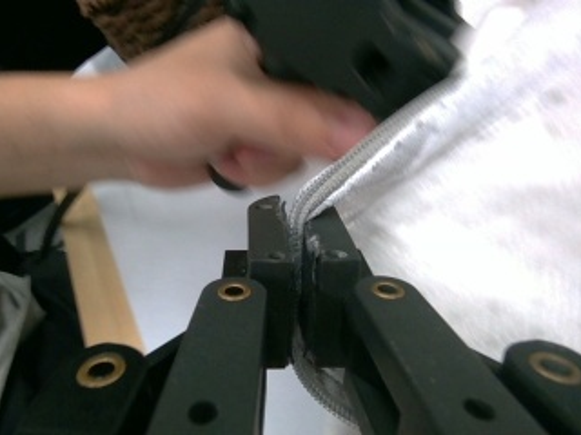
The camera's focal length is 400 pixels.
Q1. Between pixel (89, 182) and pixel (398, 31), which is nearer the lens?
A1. Pixel (398, 31).

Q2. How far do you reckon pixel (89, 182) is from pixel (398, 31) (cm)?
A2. Approx. 17.0 cm.

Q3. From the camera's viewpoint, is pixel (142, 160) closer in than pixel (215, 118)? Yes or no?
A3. No.

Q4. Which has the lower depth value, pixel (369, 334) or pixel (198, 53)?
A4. Pixel (369, 334).

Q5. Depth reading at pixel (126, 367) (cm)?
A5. Approx. 5.5 cm.

